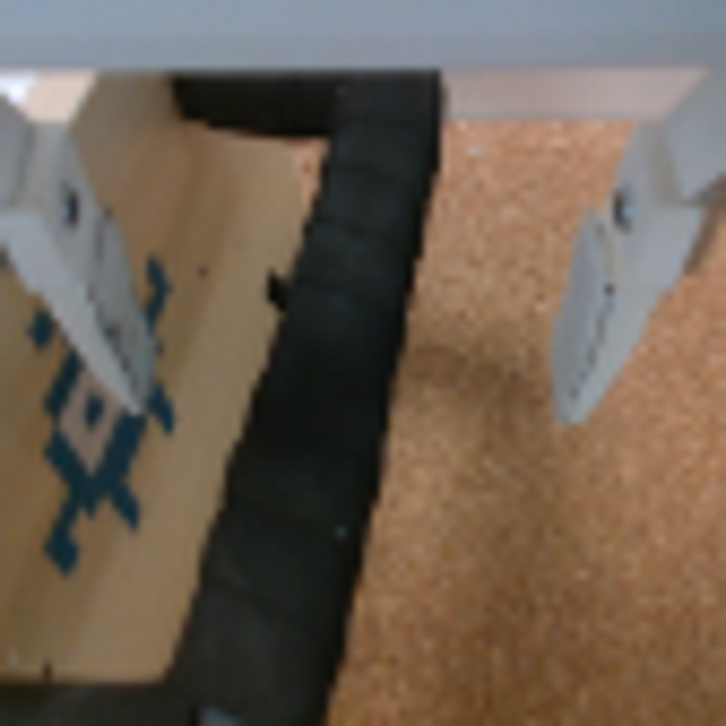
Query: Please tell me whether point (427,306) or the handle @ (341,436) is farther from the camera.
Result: point (427,306)
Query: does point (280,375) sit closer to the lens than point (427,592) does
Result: yes
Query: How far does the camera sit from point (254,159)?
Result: 12.4in
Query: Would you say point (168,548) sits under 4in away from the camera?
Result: no
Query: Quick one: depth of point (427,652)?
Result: 12.0in
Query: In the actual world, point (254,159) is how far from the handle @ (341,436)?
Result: 6.5in
